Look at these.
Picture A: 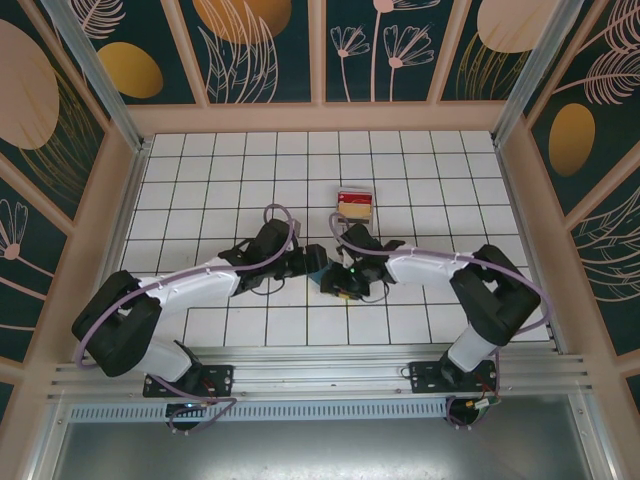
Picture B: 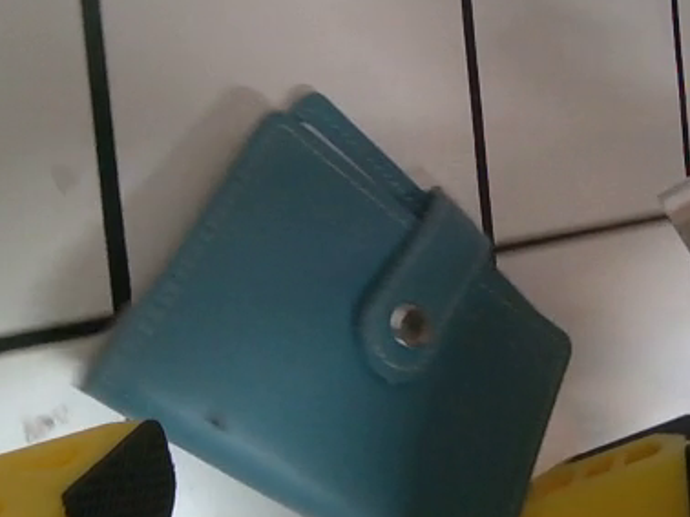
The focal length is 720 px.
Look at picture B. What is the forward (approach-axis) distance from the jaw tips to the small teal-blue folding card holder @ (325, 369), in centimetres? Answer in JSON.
{"answer_cm": 5.2}
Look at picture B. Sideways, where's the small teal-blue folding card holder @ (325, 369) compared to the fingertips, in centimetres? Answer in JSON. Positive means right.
{"right_cm": -2.3}
